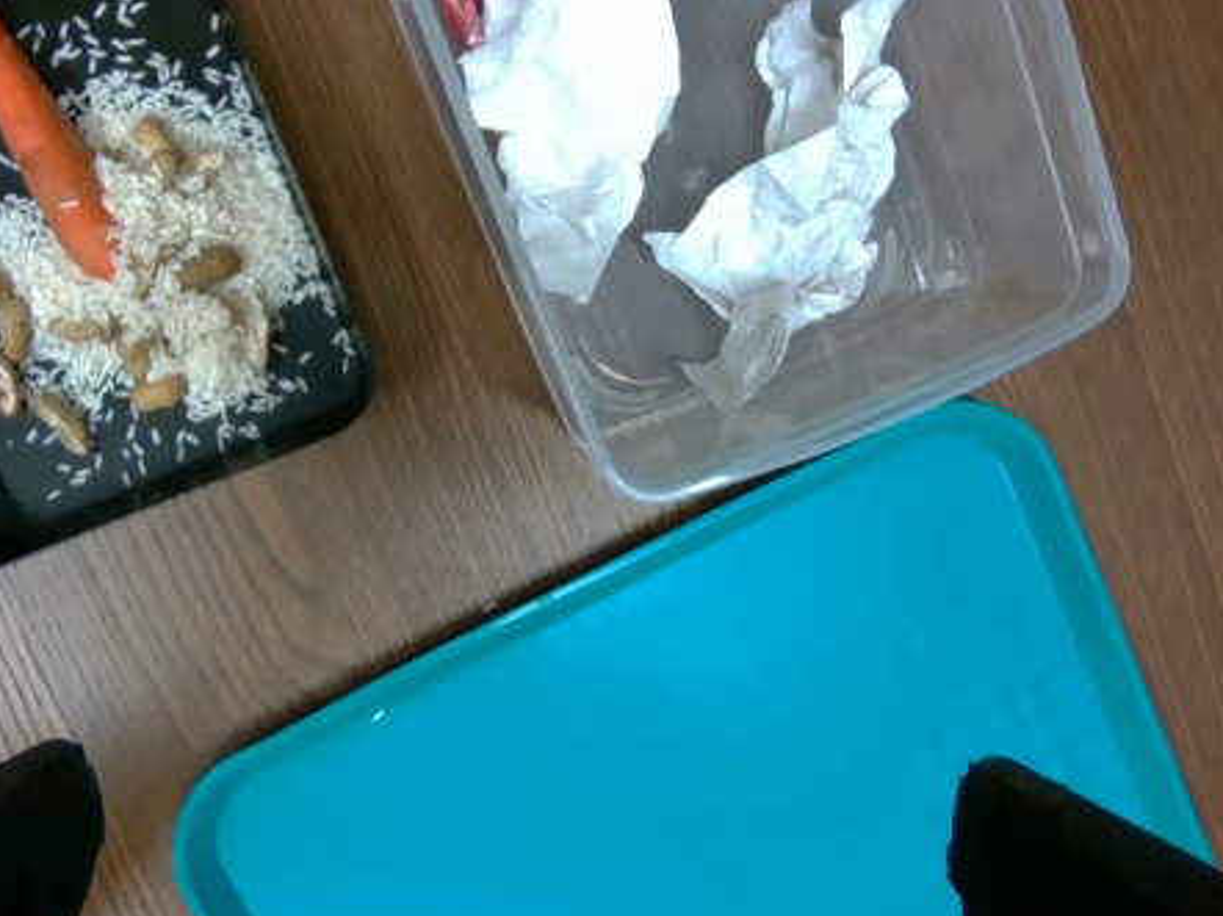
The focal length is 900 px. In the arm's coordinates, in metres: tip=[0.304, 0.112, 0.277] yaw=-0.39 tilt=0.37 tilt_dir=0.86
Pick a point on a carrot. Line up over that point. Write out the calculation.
Carrot: at (48, 150)
Where the gripper would land: (447, 484)
Error right in the image ≈ -0.144 m
Error up in the image ≈ 0.124 m
Image right, in the arm's axes = (cos(yaw), sin(yaw)) = (cos(-0.39), sin(-0.39)) = (0.925, -0.380)
Image up, in the arm's axes = (-sin(yaw), cos(yaw)) = (0.380, 0.925)
Move = error right × image right + error up × image up = -0.144 × (0.925, -0.380) + 0.124 × (0.380, 0.925) = (-0.086, 0.169) m
Target = tip + move = (0.304, 0.112) + (-0.086, 0.169) = (0.218, 0.281) m
Distance to move = √((-0.086)² + 0.169²) = 0.190 m
Lined up to begin with (within 0.02 m)? 0.190 ≥ 0.02, so no
